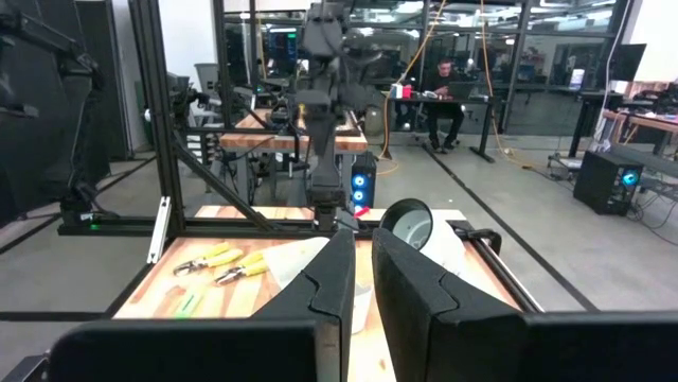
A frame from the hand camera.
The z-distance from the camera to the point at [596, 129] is 3.39 metres.
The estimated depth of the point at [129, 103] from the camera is 3.49 metres.
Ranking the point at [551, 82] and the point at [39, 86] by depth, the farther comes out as the point at [551, 82].
